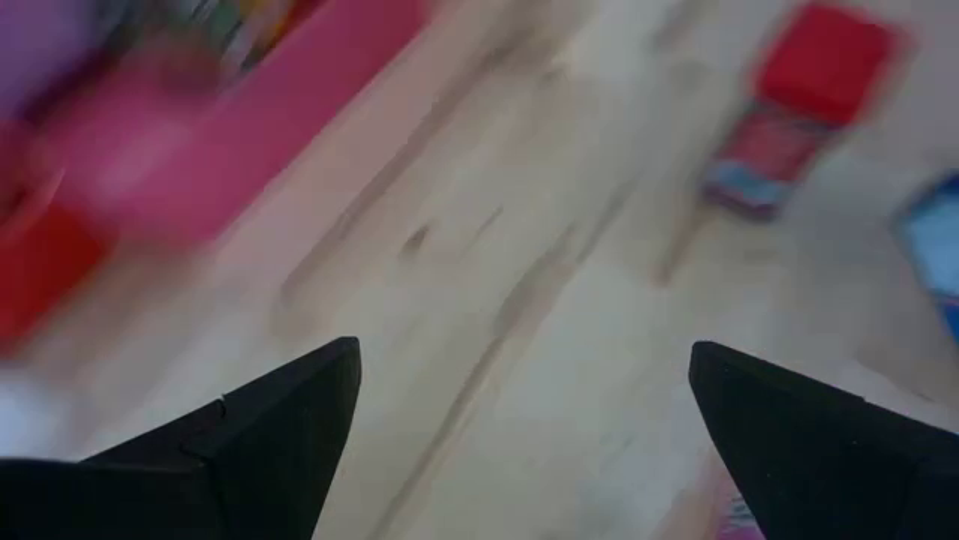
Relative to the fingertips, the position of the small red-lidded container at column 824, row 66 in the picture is higher.
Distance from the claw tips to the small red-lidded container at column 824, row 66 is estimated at 7.5 inches.
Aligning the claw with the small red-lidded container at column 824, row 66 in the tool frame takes 5.2 inches right and 2.7 inches up.
